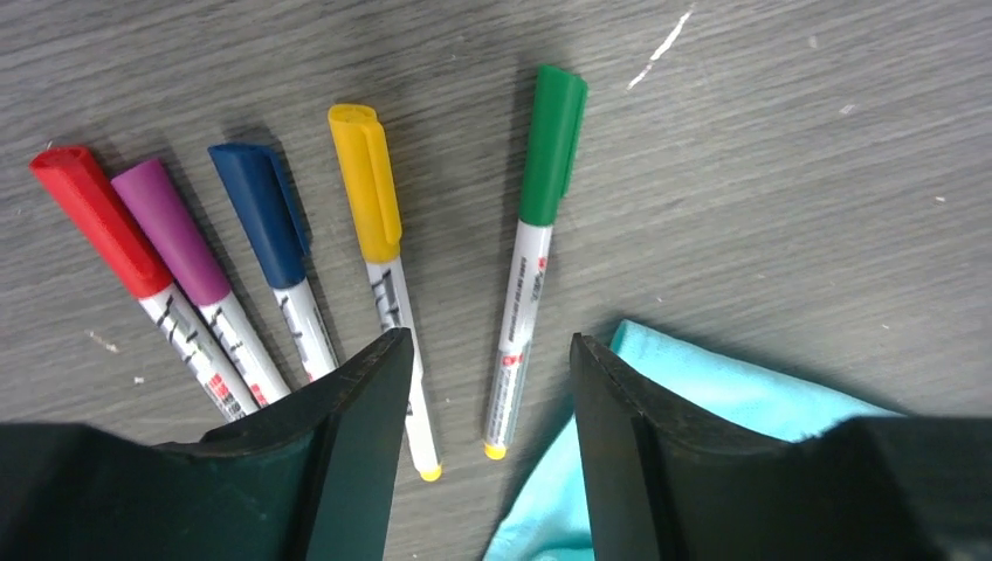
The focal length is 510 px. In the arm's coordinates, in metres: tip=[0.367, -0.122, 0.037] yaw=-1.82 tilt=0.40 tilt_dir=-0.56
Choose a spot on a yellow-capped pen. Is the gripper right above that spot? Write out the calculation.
Yellow-capped pen: pixel (356, 129)
Spot straight below the gripper: (480, 308)
Gap right in the image ≈ -0.030 m
Gap up in the image ≈ 0.062 m
Image right, in the arm's axes = (cos(yaw), sin(yaw)) = (cos(-1.82), sin(-1.82)) = (-0.247, -0.969)
Image up, in the arm's axes = (-sin(yaw), cos(yaw)) = (0.969, -0.247)
Move = gap right * image right + gap up * image up = -0.030 * (-0.247, -0.969) + 0.062 * (0.969, -0.247) = (0.067, 0.014) m
Goal = tip + move = (0.367, -0.122) + (0.067, 0.014) = (0.434, -0.108) m
Length of the move = sqrt(0.067^2 + 0.014^2) = 0.068 m
Lined up (within 0.02 m)? 0.068 >= 0.02, so no
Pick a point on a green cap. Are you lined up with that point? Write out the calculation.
Green cap: pixel (559, 96)
Spot straight below the gripper: (480, 308)
Gap right in the image ≈ 0.019 m
Gap up in the image ≈ 0.069 m
Image right, in the arm's axes = (cos(yaw), sin(yaw)) = (cos(-1.82), sin(-1.82)) = (-0.247, -0.969)
Image up, in the arm's axes = (-sin(yaw), cos(yaw)) = (0.969, -0.247)
Move = gap right * image right + gap up * image up = 0.019 * (-0.247, -0.969) + 0.069 * (0.969, -0.247) = (0.062, -0.035) m
Goal = tip + move = (0.367, -0.122) + (0.062, -0.035) = (0.429, -0.157) m
Length of the move = sqrt(0.062^2 + (-0.035)^2) = 0.071 m
Lined up (within 0.02 m)? 0.071 >= 0.02, so no
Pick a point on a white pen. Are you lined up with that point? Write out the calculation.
White pen: pixel (246, 163)
Spot straight below the gripper: (480, 308)
Gap right in the image ≈ -0.058 m
Gap up in the image ≈ 0.054 m
Image right, in the arm's axes = (cos(yaw), sin(yaw)) = (cos(-1.82), sin(-1.82)) = (-0.247, -0.969)
Image up, in the arm's axes = (-sin(yaw), cos(yaw)) = (0.969, -0.247)
Move = gap right * image right + gap up * image up = -0.058 * (-0.247, -0.969) + 0.054 * (0.969, -0.247) = (0.067, 0.043) m
Goal = tip + move = (0.367, -0.122) + (0.067, 0.043) = (0.434, -0.079) m
Length of the move = sqrt(0.067^2 + 0.043^2) = 0.080 m
Lined up (within 0.02 m)? 0.080 >= 0.02, so no
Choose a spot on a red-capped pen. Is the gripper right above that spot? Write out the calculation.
Red-capped pen: pixel (67, 170)
Spot straight below the gripper: (480, 308)
Gap right in the image ≈ -0.099 m
Gap up in the image ≈ 0.054 m
Image right, in the arm's axes = (cos(yaw), sin(yaw)) = (cos(-1.82), sin(-1.82)) = (-0.247, -0.969)
Image up, in the arm's axes = (-sin(yaw), cos(yaw)) = (0.969, -0.247)
Move = gap right * image right + gap up * image up = -0.099 * (-0.247, -0.969) + 0.054 * (0.969, -0.247) = (0.077, 0.083) m
Goal = tip + move = (0.367, -0.122) + (0.077, 0.083) = (0.444, -0.039) m
Length of the move = sqrt(0.077^2 + 0.083^2) = 0.113 m
Lined up (within 0.02 m)? 0.113 >= 0.02, so no
